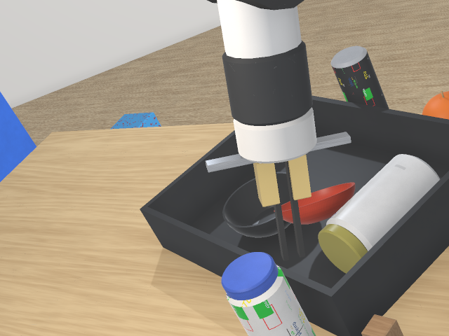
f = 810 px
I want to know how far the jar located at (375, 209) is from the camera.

0.930 m

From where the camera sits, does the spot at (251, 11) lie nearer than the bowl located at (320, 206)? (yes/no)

yes

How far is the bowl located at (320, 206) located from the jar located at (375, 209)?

0.064 m

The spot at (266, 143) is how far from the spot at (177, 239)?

0.526 m

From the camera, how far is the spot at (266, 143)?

0.613 m

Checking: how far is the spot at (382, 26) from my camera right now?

3.486 m

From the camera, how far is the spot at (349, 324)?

0.867 m

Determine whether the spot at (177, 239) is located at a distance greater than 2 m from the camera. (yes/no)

no

